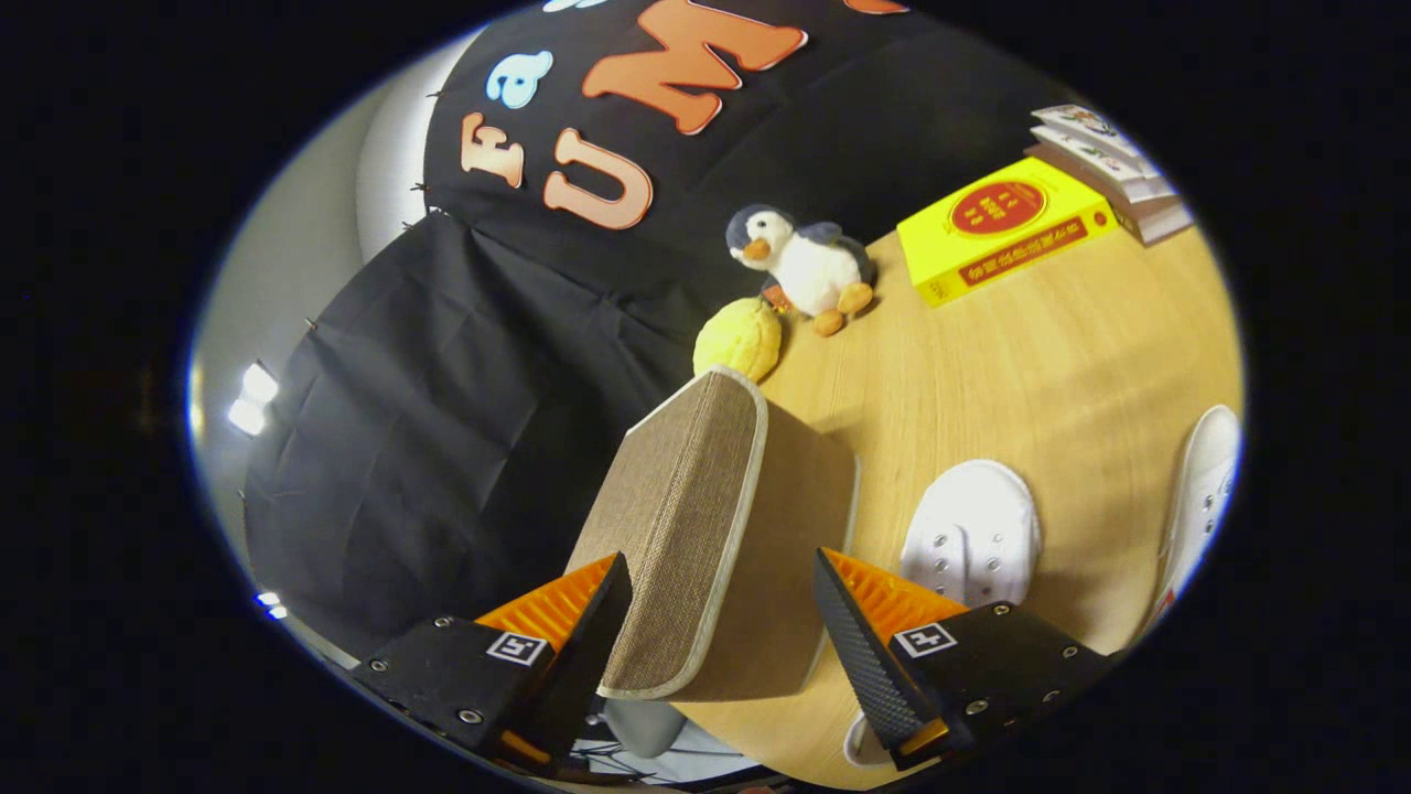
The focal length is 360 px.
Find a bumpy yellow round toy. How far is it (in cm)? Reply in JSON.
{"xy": [736, 340], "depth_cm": 53.2}
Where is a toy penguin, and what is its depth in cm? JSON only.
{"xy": [816, 260], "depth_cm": 42.5}
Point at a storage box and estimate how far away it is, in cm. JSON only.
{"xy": [728, 494], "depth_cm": 21.9}
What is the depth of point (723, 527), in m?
0.21
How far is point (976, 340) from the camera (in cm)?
26.4
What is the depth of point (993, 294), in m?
0.26
